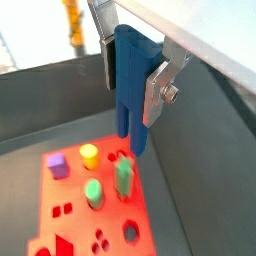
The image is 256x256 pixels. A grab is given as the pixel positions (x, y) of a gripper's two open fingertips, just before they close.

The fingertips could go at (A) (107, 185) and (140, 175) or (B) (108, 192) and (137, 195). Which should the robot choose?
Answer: A

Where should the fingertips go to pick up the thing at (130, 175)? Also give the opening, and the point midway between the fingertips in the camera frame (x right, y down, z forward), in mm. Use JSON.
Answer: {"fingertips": [[110, 173], [137, 174]], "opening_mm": 54, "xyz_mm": [-3, 69, 311]}

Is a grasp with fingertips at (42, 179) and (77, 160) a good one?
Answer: Yes

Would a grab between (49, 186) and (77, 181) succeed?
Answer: No

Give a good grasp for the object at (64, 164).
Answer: [[43, 176], [75, 160]]

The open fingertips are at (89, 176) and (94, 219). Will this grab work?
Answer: Yes

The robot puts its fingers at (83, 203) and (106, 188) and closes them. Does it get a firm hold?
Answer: Yes

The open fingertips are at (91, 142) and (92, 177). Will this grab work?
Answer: Yes

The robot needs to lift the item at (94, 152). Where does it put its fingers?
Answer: [[80, 160], [102, 159]]

